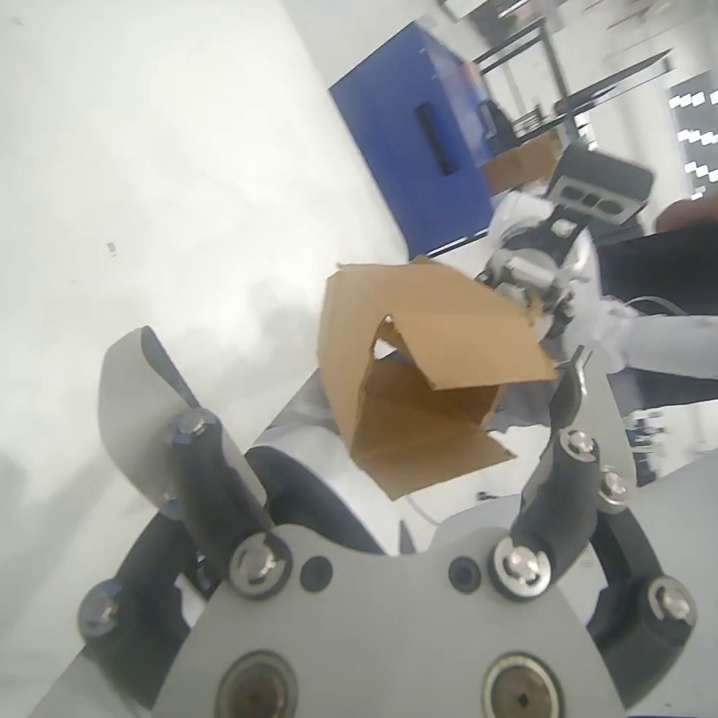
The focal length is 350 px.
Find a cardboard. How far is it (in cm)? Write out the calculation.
Location: (534, 161)
Edge pixels: (517, 147), (532, 181)
Size in the image = √((532 − 517)² + (181 − 147)²) = 37 px
Actual size ≈ 8.6 cm
Depth = focal length × actual size ÷ size in the image = 350 × 8.6 ÷ 37 = 81.4 cm
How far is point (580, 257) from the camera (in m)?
0.346
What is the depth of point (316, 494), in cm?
78.5
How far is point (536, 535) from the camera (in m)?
0.066
